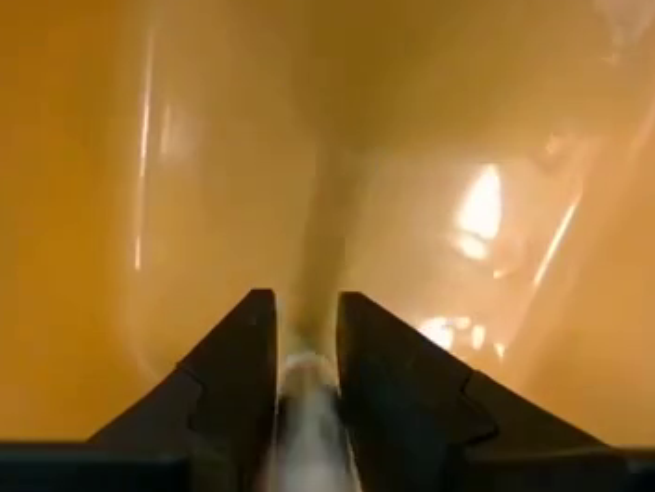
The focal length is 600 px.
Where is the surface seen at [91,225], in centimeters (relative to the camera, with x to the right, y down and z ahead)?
(-6.2, -0.5, 15.2)

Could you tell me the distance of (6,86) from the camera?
110 millimetres

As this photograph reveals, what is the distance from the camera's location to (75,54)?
0.412ft

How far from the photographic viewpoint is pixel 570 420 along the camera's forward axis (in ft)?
0.44

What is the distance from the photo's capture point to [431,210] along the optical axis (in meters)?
0.14

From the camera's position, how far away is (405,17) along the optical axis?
12.6 cm

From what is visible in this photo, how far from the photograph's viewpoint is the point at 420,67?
13.0 centimetres

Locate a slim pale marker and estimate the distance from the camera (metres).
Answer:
(308, 435), 0.096 metres

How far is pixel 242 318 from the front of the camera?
91 mm

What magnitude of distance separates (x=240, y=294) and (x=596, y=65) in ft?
0.33

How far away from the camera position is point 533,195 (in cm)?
13.8

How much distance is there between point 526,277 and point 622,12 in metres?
0.06

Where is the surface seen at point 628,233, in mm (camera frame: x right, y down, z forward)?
(61, -3, 130)

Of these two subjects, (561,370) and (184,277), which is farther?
(184,277)

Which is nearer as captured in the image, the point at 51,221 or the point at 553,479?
the point at 553,479

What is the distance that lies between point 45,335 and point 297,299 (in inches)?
2.61

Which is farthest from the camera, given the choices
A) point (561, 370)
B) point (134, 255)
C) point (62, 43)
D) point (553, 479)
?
point (134, 255)

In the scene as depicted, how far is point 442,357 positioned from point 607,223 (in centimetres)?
7.2
